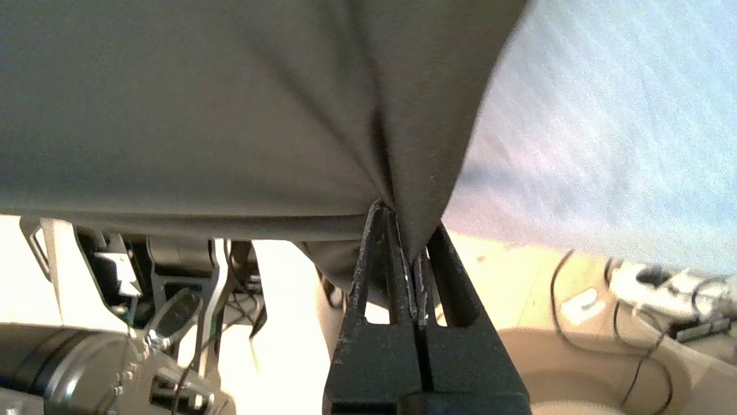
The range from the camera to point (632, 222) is 177 mm.
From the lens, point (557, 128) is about 159 mm away.
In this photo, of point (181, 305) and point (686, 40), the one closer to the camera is point (686, 40).
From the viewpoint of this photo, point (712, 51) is 140 mm away.
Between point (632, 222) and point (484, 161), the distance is 79 mm.
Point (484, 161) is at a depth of 171 mm.
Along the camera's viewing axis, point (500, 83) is 152 mm out.
